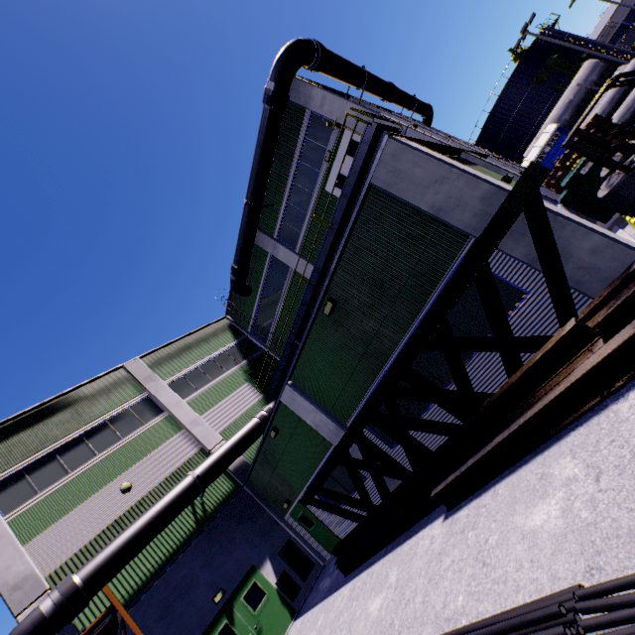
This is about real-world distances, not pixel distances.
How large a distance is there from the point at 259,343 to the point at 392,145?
1898cm

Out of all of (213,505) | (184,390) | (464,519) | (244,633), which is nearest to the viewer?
(464,519)

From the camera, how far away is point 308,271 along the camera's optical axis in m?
18.8

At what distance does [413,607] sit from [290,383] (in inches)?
274

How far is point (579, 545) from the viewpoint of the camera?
3.05 meters

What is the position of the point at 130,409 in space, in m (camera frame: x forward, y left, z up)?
(17.09, 10.07, -4.94)

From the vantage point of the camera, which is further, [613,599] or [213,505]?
[213,505]

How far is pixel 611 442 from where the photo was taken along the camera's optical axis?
3.52m

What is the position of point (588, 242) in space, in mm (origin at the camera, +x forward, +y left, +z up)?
(5402, -4617, 1275)

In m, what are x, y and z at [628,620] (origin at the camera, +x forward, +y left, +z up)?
(2.24, -2.19, -2.14)

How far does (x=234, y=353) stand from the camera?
73.9 ft

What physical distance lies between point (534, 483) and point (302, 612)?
497 inches

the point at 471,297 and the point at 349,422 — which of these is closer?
the point at 471,297

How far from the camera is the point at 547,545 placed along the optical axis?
11.2 ft

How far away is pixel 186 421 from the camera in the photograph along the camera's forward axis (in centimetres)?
1727

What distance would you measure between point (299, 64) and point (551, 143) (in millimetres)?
11020

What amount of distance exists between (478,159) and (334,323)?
9.15m

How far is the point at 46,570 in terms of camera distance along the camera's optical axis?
37.9 feet

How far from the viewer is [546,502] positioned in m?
3.85

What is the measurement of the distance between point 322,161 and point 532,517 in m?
16.3

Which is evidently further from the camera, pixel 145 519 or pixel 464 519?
pixel 145 519

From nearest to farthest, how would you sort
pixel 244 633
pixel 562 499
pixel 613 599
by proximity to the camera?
pixel 613 599, pixel 562 499, pixel 244 633

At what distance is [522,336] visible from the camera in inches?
248
